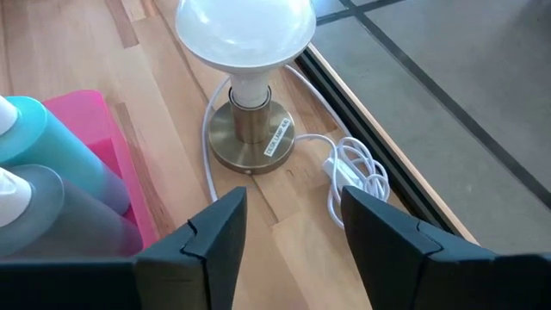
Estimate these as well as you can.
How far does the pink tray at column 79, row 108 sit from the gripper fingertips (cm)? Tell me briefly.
About 26.0 cm.
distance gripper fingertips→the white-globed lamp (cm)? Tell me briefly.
approx 11.3 cm
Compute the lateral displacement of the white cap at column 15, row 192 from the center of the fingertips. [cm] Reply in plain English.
For the white cap at column 15, row 192: 13.0 cm to the left.
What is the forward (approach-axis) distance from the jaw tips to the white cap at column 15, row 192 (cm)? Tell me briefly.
That'd be 1.8 cm.
